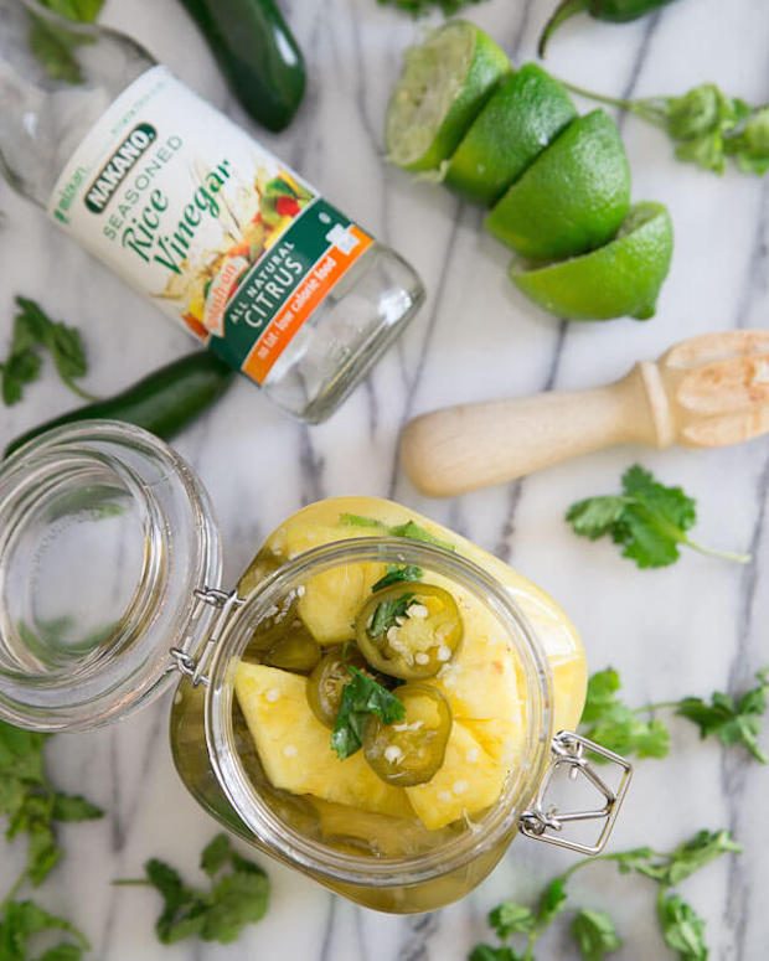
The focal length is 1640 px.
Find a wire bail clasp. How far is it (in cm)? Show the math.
Position in the image: (577, 766)
Edges: (553, 843), (598, 744)
Apparent size = sqrt((598 - 553)^2 + (843 - 744)^2) = 109 px
Real size: about 3.0 cm
Depth = focal length * real size / apparent size = 1640 * 3.0 / 109 = 45.1 cm
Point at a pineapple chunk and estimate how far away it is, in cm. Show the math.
Position in the image: (306, 745)
Edges: (236, 677), (412, 816)
Apparent size = sqrt((412 - 236)^2 + (816 - 677)^2) = 224 px
Real size: about 6.0 cm
Depth = focal length * real size / apparent size = 1640 * 6.0 / 224 = 43.9 cm
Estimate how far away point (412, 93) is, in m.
0.557
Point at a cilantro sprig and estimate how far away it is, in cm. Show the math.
Position in the image: (643, 521)
Edges: (573, 504), (749, 557)
Apparent size = sqrt((749 - 573)^2 + (557 - 504)^2) = 184 px
Real size: about 6.2 cm
Depth = focal length * real size / apparent size = 1640 * 6.2 / 184 = 55.3 cm
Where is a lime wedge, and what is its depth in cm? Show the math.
Position in the image: (608, 272)
Edges: (540, 305), (672, 241)
Apparent size = sqrt((672 - 540)^2 + (305 - 241)^2) = 147 px
Real size: about 4.8 cm
Depth = focal length * real size / apparent size = 1640 * 4.8 / 147 = 53.6 cm
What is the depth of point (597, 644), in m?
0.561
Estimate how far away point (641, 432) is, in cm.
54.5
